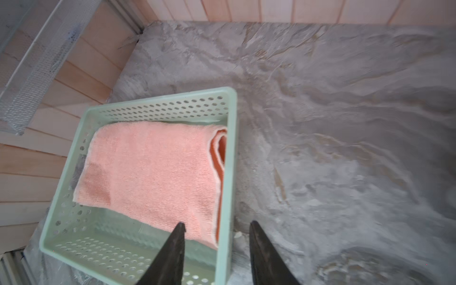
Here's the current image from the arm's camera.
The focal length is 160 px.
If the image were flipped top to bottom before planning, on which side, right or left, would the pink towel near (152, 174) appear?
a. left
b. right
a. left
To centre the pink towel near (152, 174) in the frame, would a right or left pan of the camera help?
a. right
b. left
b. left
